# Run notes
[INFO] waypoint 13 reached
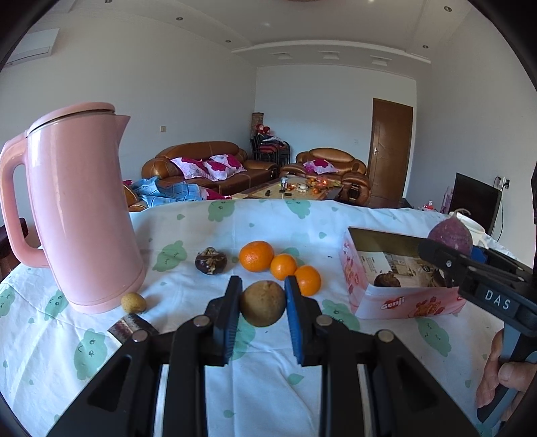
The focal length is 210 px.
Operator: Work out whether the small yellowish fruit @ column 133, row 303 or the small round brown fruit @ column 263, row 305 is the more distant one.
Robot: The small yellowish fruit.
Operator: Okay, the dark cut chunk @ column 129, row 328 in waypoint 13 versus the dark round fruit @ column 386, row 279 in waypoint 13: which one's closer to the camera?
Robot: The dark cut chunk.
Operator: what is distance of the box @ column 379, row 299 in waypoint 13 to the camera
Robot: Approximately 185 mm.
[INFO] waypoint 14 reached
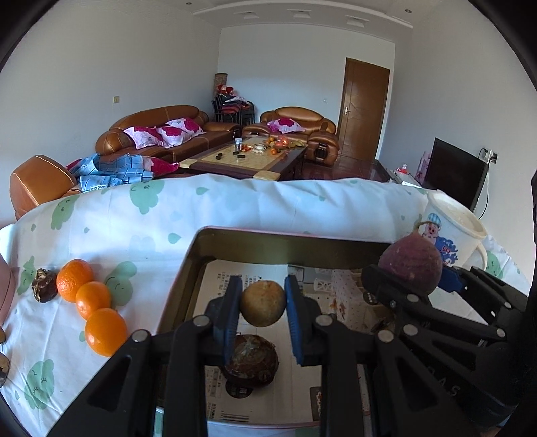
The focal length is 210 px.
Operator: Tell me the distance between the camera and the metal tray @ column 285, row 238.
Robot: Approximately 180 mm.
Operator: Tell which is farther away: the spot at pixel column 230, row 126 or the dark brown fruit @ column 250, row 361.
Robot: The spot at pixel column 230, row 126.
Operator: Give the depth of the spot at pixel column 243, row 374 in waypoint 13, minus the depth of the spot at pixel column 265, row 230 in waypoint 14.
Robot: -74 mm.
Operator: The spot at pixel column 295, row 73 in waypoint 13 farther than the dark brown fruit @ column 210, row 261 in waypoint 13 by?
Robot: Approximately 3248 mm.
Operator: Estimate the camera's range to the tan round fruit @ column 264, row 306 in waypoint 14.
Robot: Approximately 100 mm.
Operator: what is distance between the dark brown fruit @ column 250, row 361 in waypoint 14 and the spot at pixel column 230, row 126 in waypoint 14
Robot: Approximately 3470 mm.
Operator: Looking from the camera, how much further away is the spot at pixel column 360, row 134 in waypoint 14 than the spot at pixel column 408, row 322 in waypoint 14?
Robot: Approximately 3407 mm.
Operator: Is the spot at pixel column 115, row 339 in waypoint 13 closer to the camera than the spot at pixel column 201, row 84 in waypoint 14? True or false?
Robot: True.
